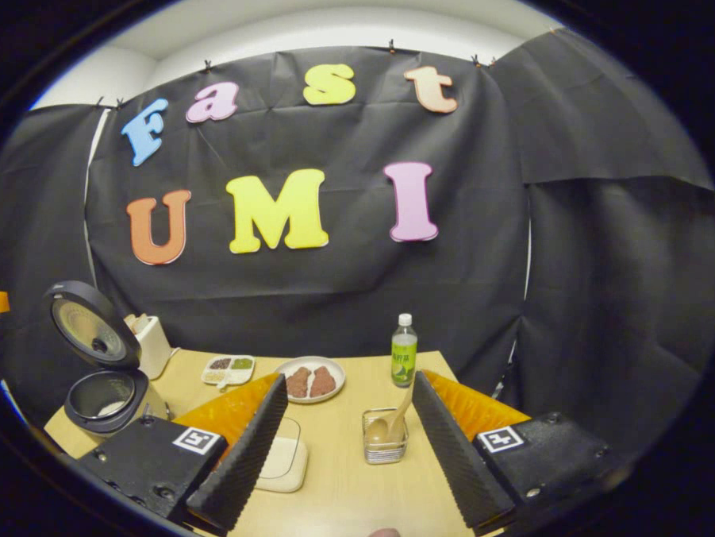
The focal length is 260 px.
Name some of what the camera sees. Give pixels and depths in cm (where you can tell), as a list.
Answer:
- desk (346, 494)
- chopstick holder (384, 446): 31.3 cm

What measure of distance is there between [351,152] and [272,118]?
33.9 cm

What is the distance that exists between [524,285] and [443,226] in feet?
1.443

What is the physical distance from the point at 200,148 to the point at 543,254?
4.443ft

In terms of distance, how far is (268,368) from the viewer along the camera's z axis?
67.7cm

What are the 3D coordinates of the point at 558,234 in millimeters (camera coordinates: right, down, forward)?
(717, -143, 688)

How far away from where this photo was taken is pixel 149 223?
699mm

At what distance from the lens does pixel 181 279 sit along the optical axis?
77.8 centimetres

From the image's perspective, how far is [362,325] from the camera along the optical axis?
0.904 meters

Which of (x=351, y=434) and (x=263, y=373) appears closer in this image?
(x=351, y=434)

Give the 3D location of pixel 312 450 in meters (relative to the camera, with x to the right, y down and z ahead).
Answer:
(-0.084, 0.405, 0.375)

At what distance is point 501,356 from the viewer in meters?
0.929

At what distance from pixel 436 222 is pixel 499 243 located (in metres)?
0.270

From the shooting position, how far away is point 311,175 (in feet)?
2.705

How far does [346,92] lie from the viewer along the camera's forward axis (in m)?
0.772

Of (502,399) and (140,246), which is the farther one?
(502,399)

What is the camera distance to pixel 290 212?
837 millimetres

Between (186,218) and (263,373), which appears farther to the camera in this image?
(186,218)
